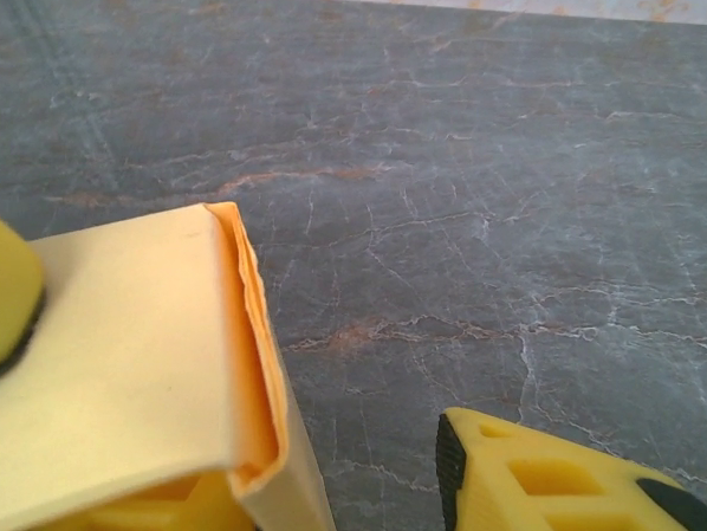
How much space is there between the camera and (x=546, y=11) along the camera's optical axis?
14.59 inches

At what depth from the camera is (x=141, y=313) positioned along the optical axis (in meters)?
0.06

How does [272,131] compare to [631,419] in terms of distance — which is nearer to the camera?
[631,419]

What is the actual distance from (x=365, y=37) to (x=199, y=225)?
13.38 inches

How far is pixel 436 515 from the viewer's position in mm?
128

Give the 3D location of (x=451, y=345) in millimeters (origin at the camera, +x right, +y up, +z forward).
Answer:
(35, -29, 165)

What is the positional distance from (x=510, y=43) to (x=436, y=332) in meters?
0.27

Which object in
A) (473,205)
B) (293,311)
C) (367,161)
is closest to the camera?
(293,311)

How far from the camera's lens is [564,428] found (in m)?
0.14

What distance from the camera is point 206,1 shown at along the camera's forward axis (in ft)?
1.47

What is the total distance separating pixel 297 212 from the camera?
21.9cm

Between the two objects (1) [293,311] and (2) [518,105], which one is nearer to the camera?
(1) [293,311]

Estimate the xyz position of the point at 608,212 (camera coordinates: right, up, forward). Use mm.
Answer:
(115, 24, 206)

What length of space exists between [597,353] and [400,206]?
0.10 m

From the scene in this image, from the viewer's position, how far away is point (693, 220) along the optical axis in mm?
199

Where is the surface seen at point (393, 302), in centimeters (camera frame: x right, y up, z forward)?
(1.5, -1.4, 18.0)

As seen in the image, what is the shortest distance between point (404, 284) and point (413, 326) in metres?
0.02

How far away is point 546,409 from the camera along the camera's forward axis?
14.6cm

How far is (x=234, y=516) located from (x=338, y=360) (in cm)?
9.9

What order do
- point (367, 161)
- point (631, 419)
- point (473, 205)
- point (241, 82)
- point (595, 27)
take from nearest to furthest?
point (631, 419) → point (473, 205) → point (367, 161) → point (241, 82) → point (595, 27)

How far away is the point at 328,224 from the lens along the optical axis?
0.21 m

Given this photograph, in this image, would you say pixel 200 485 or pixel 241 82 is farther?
pixel 241 82

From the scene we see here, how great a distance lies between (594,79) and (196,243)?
30.8 cm
